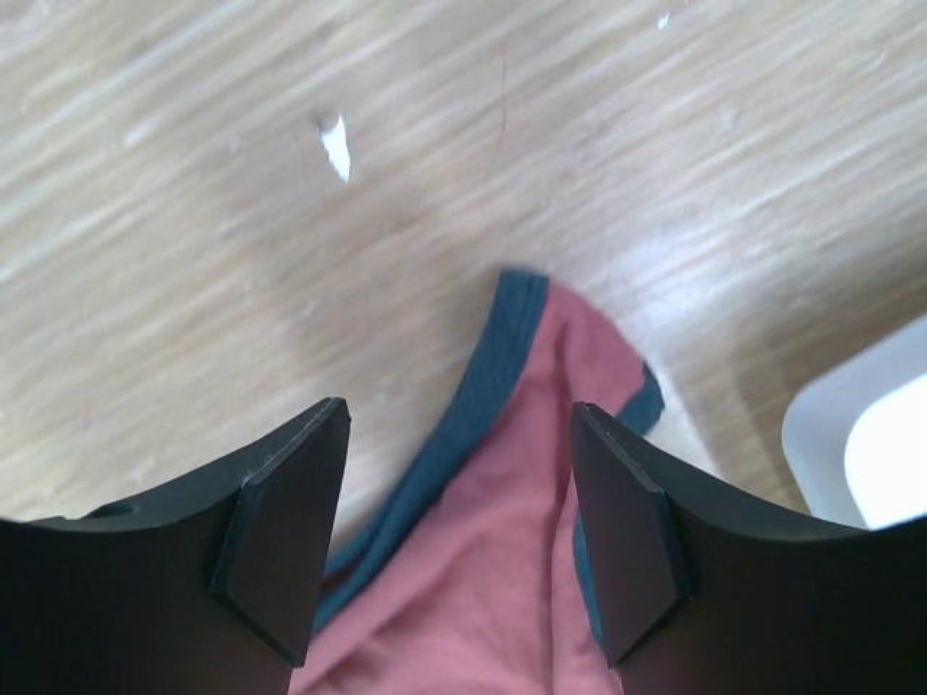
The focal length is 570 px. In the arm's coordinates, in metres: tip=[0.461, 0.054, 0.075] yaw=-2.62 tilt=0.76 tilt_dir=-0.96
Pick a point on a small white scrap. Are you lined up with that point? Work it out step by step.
Small white scrap: at (333, 138)
Where the gripper would land if it went straight down: (470, 379)
Offset right in the picture ≈ -0.049 m
Offset up in the picture ≈ 0.083 m
Picture right, in the arm's axes = (cos(yaw), sin(yaw)) = (cos(-2.62), sin(-2.62)) = (-0.867, -0.498)
Picture up, in the arm's axes = (-sin(yaw), cos(yaw)) = (0.498, -0.867)
Move = offset right × picture right + offset up × picture up = -0.049 × (-0.867, -0.498) + 0.083 × (0.498, -0.867) = (0.084, -0.048) m
New position = tip + move = (0.461, 0.054) + (0.084, -0.048) = (0.545, 0.006) m
Length of the move = √(0.084² + (-0.048)²) = 0.097 m
Lined up (within 0.02 m)? 0.097 ≥ 0.02, so no
